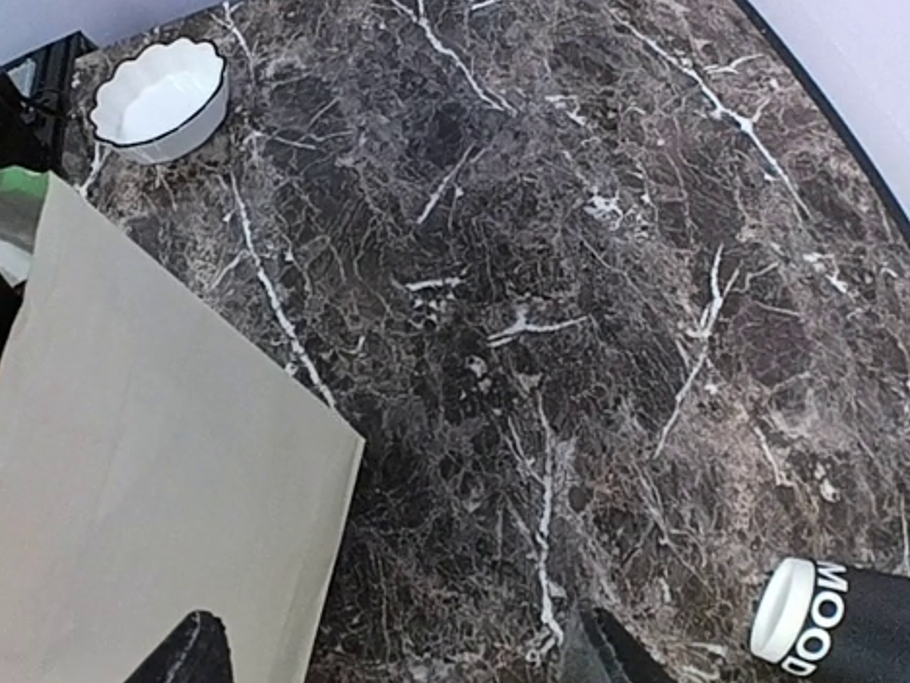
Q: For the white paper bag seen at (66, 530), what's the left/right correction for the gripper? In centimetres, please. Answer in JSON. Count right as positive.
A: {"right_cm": -10.0}
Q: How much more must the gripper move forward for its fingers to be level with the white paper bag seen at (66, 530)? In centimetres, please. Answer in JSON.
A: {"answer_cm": 6.9}
